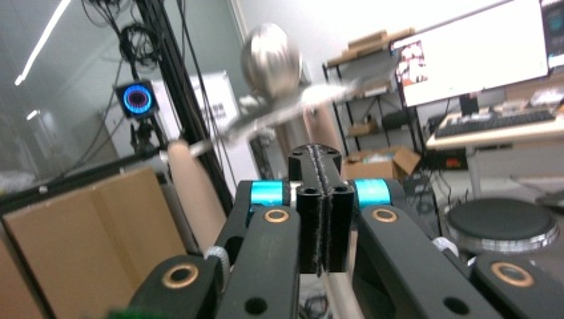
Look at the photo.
<question>The spot at (x=424, y=55) — depth, in feet? Roughly is fine.</question>
<answer>5</answer>
<question>Find the depth of the spot at (x=458, y=31). Report lengths in feet. Roughly is fine.</question>
<answer>4</answer>
<question>what's the real distance the spot at (x=100, y=299) to the spot at (x=424, y=55)
Report lengths in feet. Roughly is fine.</question>
<answer>7</answer>
